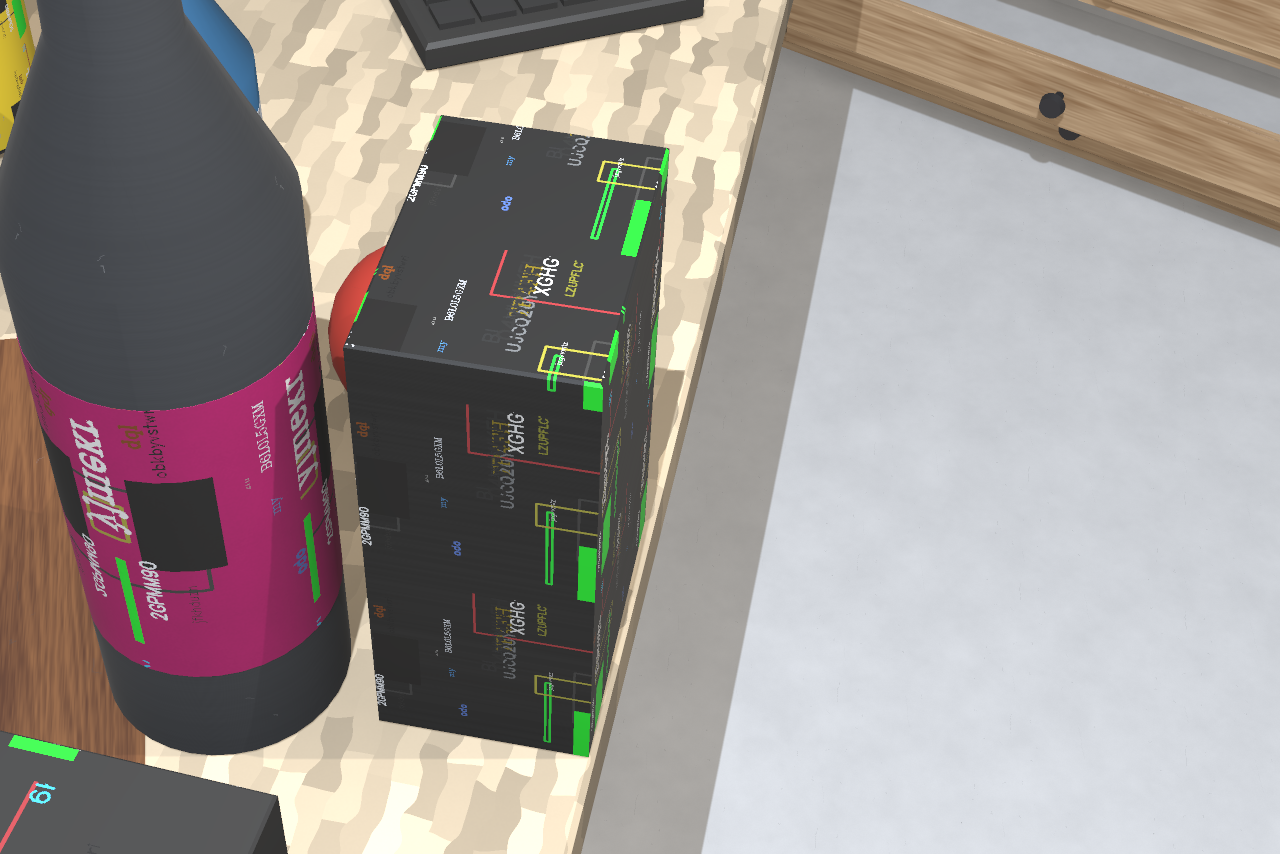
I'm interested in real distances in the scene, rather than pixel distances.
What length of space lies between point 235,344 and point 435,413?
2.11 inches

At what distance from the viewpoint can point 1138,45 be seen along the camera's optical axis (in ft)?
7.156

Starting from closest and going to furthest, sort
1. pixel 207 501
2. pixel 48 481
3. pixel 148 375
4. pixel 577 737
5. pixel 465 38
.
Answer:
1. pixel 148 375
2. pixel 207 501
3. pixel 577 737
4. pixel 48 481
5. pixel 465 38

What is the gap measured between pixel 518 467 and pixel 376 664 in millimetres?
107

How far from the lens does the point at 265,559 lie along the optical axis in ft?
1.732

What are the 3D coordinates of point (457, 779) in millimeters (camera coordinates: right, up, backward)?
(-55, -107, -581)

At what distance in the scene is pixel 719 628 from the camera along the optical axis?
172.7cm

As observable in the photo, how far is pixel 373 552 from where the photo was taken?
1.754ft

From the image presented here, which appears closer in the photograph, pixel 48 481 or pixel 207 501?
pixel 207 501

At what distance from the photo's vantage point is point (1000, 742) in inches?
65.11

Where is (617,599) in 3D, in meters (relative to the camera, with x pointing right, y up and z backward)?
(-0.007, -0.054, -0.600)

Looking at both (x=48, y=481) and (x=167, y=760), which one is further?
(x=48, y=481)

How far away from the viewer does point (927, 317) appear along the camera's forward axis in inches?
79.75

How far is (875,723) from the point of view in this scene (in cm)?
166.2

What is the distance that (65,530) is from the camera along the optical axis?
64.1 centimetres

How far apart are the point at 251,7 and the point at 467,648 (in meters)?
0.409

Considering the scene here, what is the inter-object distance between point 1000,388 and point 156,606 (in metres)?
1.513

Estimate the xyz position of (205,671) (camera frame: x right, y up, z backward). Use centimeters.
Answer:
(-12.5, -7.0, -55.2)

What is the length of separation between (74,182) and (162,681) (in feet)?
0.581

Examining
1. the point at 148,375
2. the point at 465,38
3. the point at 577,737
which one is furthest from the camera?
the point at 465,38

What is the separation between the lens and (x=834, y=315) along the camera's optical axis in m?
2.022

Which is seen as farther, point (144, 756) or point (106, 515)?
point (144, 756)

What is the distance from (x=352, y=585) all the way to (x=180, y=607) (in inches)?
4.17
